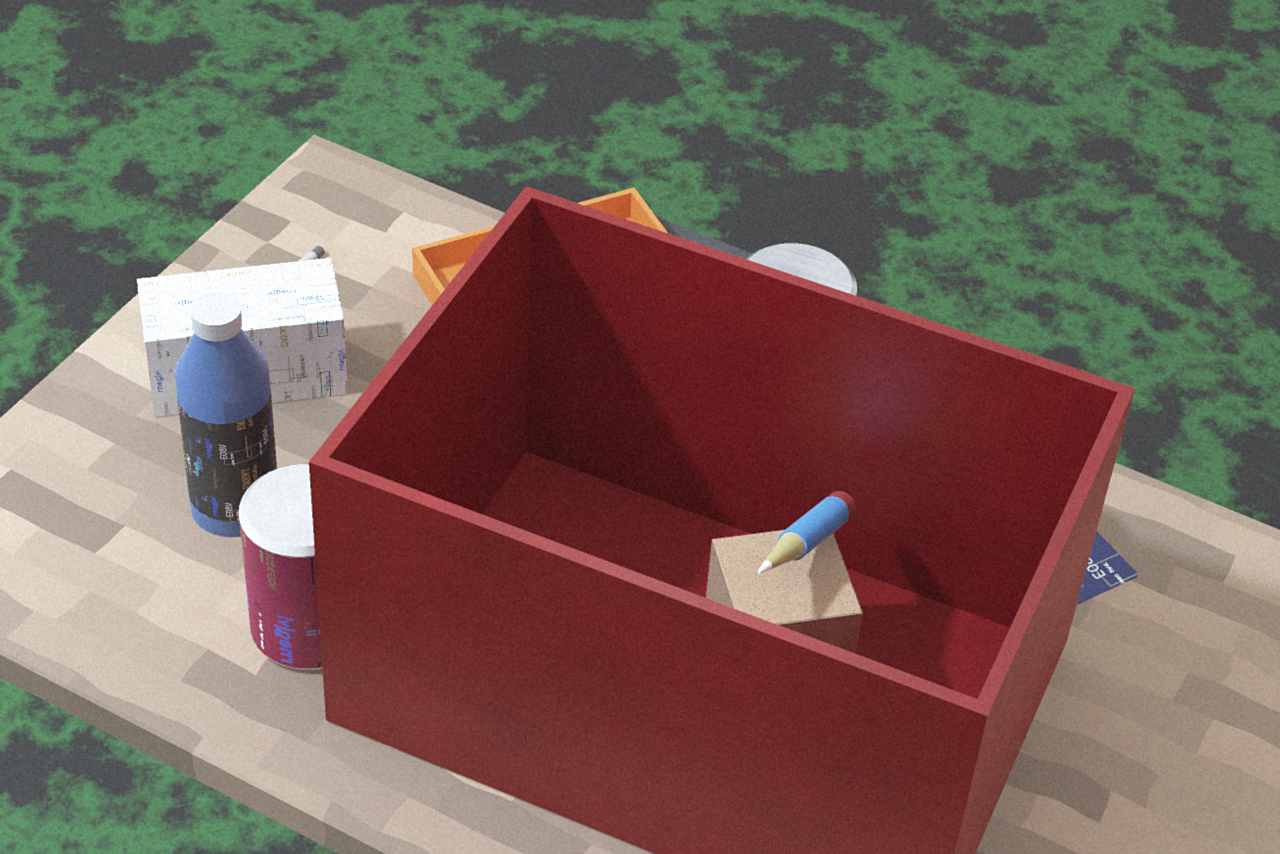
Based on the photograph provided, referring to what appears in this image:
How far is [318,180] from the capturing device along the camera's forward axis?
5.890ft

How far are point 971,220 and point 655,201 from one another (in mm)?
375

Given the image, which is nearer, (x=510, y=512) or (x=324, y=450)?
(x=324, y=450)

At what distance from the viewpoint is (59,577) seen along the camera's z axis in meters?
1.508

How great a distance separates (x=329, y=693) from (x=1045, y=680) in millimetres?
427

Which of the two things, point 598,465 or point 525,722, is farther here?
point 598,465

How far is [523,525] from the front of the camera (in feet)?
5.094

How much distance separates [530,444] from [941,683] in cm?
31.6

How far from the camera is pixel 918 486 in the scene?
4.809ft

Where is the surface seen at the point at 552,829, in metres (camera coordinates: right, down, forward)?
(-0.050, 0.231, 1.392)

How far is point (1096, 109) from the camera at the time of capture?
3.030 m

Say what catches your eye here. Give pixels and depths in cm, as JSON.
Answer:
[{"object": "marker", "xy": [811, 530], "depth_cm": 141.5}, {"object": "bottle", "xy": [223, 413], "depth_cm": 146.2}]

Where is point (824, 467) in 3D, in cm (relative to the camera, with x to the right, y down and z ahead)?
(11.4, 2.5, 149.0)

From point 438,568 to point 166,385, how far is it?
377mm

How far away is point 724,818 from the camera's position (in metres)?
1.331

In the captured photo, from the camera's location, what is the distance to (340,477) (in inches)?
50.37

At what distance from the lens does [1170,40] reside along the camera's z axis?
123.76 inches
